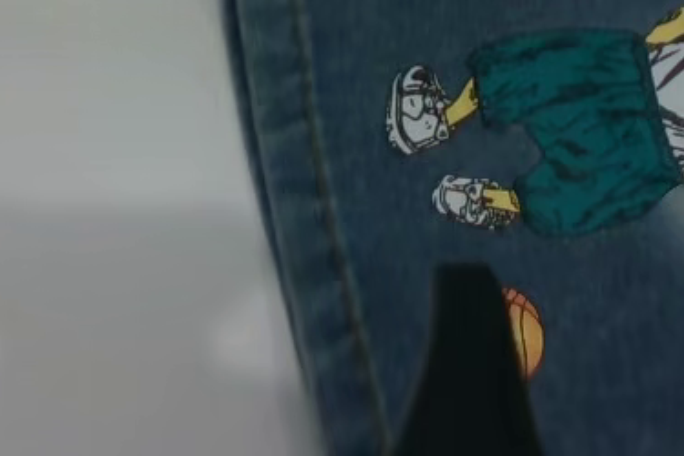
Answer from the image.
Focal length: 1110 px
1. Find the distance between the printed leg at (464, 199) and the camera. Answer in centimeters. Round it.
30 centimeters.
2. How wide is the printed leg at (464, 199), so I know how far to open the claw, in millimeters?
13 millimeters.
